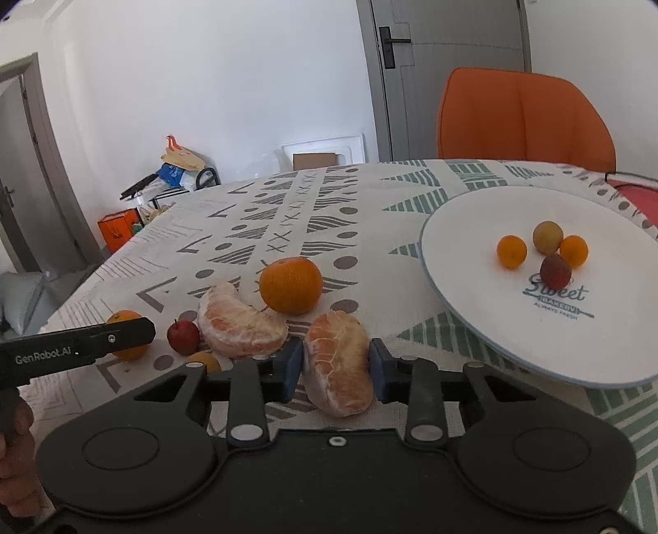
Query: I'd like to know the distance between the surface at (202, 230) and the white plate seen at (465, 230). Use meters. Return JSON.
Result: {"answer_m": 0.294}
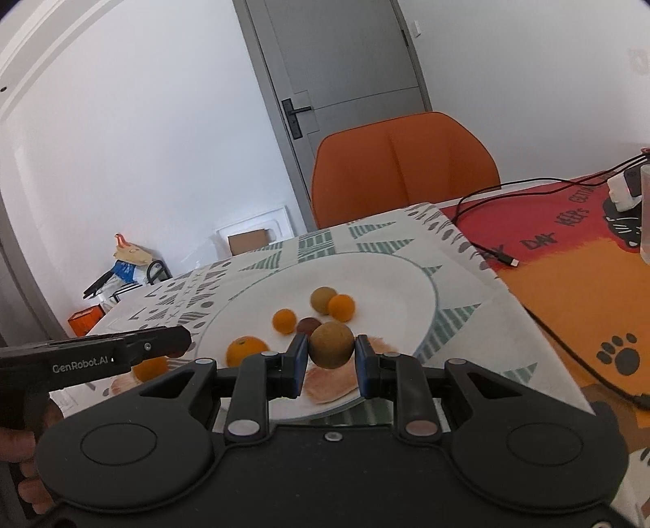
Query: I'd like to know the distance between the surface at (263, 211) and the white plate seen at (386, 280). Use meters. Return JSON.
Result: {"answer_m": 1.529}
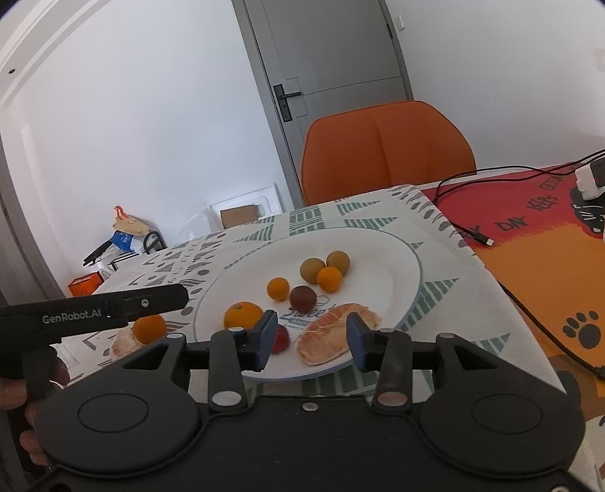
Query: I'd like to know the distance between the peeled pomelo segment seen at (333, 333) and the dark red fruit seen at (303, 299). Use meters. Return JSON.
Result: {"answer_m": 0.055}
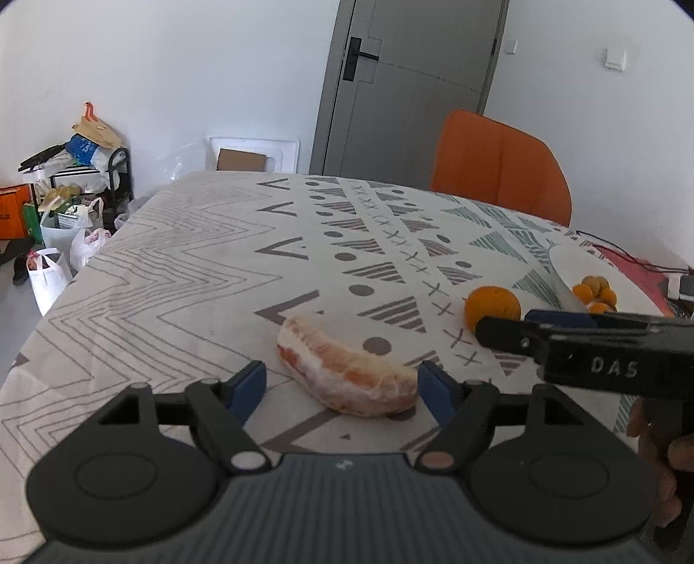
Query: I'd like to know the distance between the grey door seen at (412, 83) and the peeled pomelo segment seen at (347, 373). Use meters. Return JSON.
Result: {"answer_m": 1.643}
